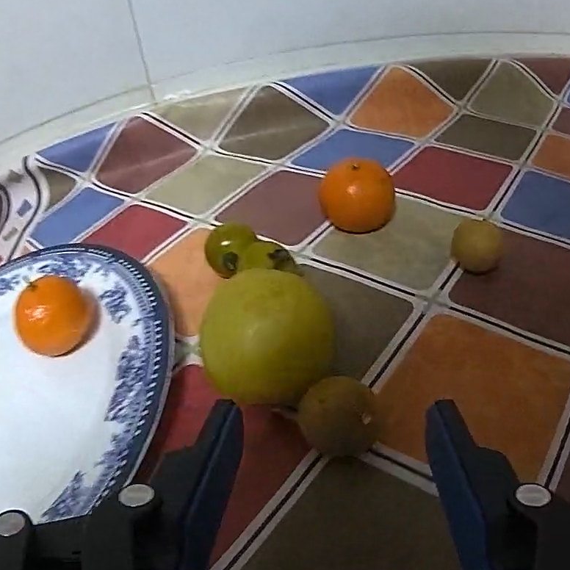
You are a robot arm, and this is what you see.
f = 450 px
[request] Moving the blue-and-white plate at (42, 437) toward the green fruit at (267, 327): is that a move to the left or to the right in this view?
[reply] Right
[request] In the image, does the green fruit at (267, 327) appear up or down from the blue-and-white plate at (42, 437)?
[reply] Up
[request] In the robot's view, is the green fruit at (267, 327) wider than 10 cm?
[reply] No
